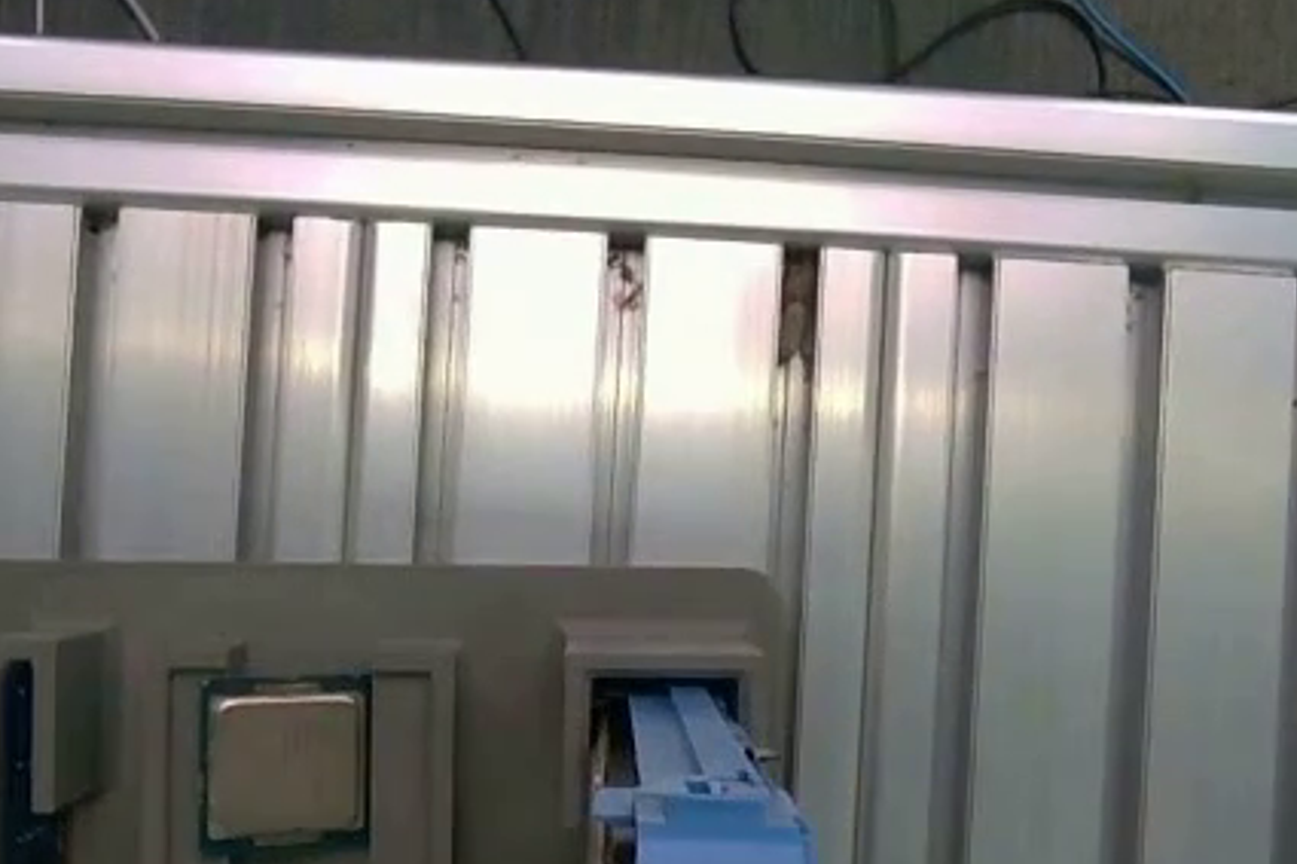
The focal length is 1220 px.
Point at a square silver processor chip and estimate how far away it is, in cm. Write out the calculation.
Pixel: (288, 743)
Endpoints: (205, 764), (364, 764)
Apparent span = 364 - 205 = 159 px
Physical span: about 3.2 cm
Depth = focal length * physical span / apparent span = 1220 * 3.2 / 159 = 24.6 cm
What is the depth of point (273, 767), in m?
0.252
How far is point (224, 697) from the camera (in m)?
0.253
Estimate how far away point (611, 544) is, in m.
0.276
